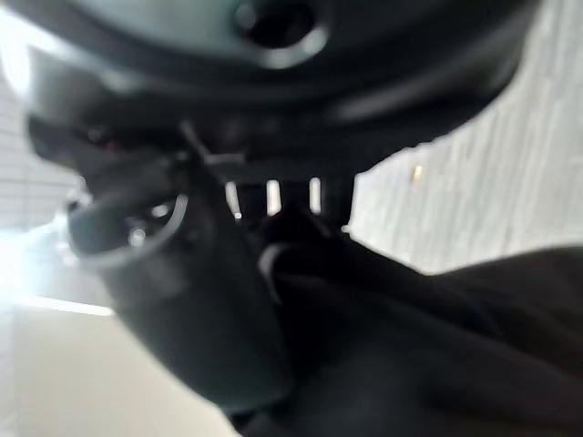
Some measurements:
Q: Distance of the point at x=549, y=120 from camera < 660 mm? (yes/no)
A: no
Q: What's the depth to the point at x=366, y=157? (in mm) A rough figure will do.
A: approximately 77 mm
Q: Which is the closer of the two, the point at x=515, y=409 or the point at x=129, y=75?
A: the point at x=129, y=75
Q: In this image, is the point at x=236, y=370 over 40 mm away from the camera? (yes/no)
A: yes
